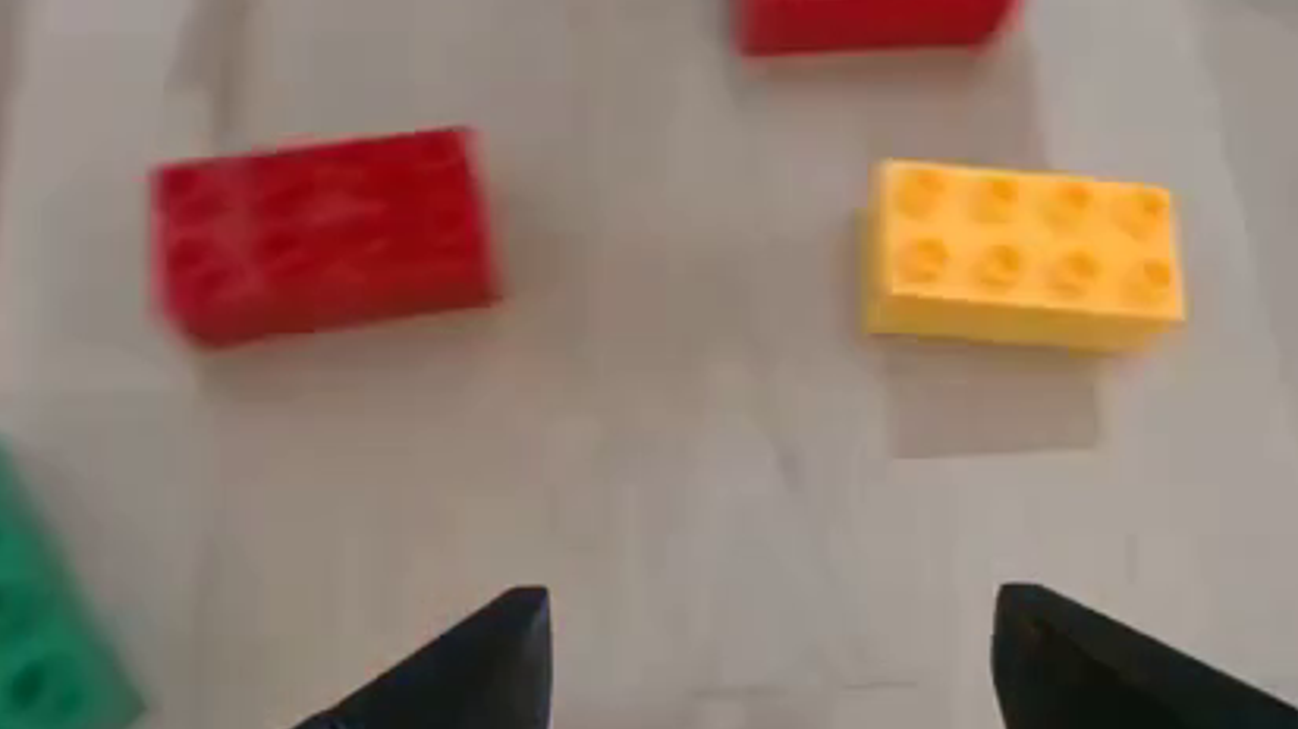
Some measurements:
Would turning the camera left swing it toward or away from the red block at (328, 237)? toward
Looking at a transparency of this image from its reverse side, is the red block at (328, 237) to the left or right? right
